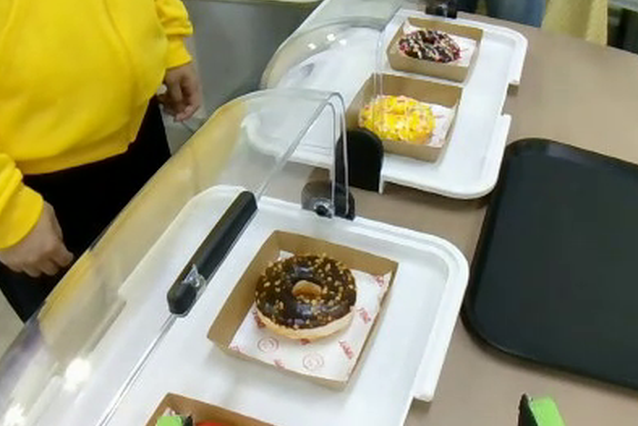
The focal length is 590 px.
[INFO] the chocolate donut located at (303, 292) width (real): 8.9 centimeters
